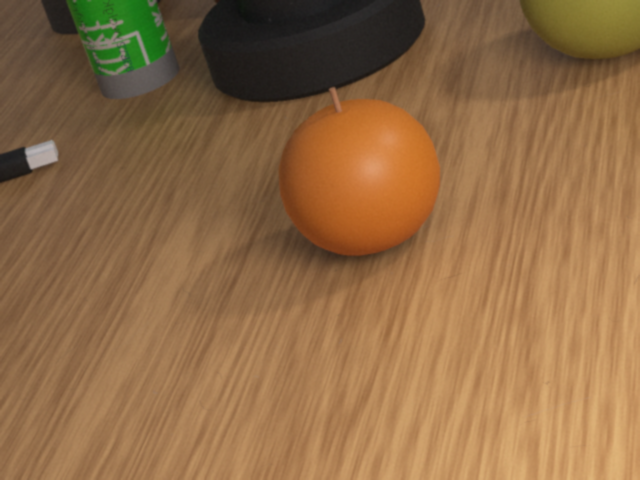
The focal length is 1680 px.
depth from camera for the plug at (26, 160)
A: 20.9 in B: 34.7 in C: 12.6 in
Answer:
B
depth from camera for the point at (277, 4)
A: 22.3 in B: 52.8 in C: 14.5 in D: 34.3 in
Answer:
D
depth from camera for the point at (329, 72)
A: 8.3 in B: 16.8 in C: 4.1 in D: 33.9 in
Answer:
D
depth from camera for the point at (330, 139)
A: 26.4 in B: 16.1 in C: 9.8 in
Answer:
A
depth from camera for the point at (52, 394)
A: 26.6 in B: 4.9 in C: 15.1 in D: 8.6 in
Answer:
A
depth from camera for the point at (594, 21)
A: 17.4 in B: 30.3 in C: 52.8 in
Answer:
B
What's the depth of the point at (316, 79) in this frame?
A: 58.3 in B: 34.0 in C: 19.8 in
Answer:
B
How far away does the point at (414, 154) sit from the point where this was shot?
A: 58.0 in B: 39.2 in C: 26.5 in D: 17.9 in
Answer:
C
